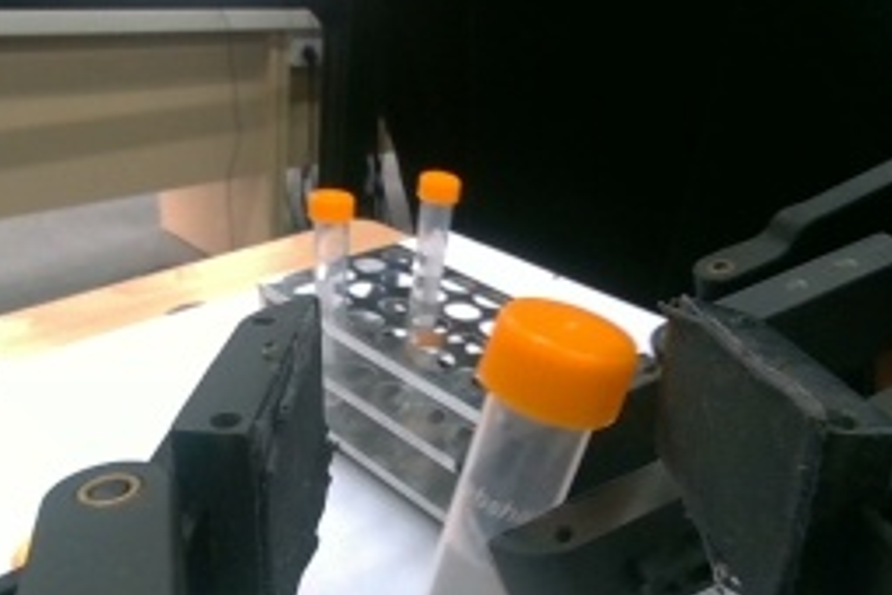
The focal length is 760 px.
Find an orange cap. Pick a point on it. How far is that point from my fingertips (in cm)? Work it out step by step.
Where the fingertips would meet: at (483, 359), depth ~ 11.2 cm
Orange cap: at (557, 362), depth ~ 10.2 cm
Ahead = object depth - fingertip depth = 10.2 - 11.2 = -1.0 cm
Right of the fingertips ~ 0.9 cm
Down from the fingertips ~ 0.0 cm
Straight-line distance = sqrt(ahead**2 + right**2 + down**2) = sqrt((-1.0)**2 + 0.9**2 + 0.0**2) = 1.3 cm
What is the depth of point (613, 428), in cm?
13.6
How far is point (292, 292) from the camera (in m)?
0.387
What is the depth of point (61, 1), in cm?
109.8
